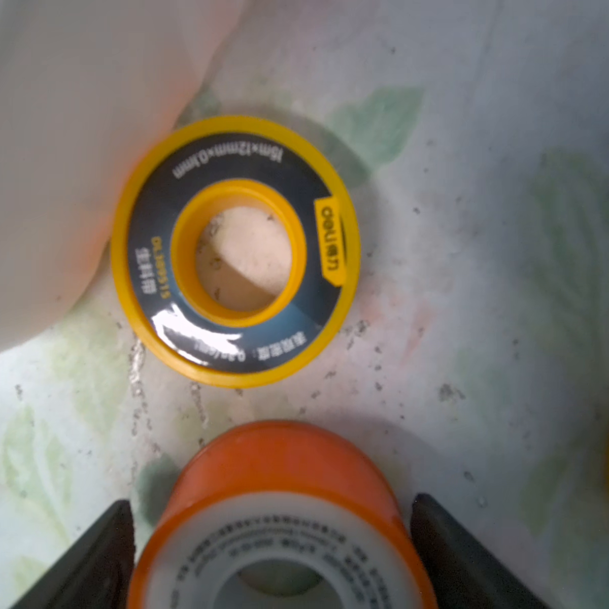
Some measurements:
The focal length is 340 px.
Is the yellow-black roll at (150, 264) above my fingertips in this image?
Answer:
Yes.
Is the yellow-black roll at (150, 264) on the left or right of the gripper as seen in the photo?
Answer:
From what I can see, left.
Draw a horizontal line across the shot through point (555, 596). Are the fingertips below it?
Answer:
No.
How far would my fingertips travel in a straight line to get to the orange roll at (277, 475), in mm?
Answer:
Something like 27 mm.
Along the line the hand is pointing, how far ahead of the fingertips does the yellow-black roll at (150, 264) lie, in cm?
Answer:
The yellow-black roll at (150, 264): 0.9 cm.
